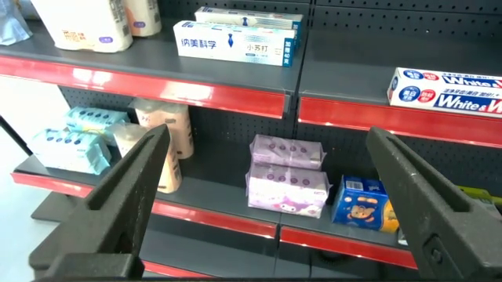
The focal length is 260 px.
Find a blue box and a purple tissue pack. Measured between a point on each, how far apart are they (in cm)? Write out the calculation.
Blue box: pixel (360, 204), depth ≈ 61.9 cm
Purple tissue pack: pixel (286, 174), depth ≈ 68.2 cm
Offset in the image plane ≈ 18.1 cm
Depth offset = 68.2 - 61.9 = 6.3 cm
Distance = √(offset in the image plane² + depth offset²) = √(18.1² + 6.3²) = 19.2 cm
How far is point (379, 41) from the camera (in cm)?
56.4
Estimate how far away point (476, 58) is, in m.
0.494
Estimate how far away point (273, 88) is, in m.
0.414
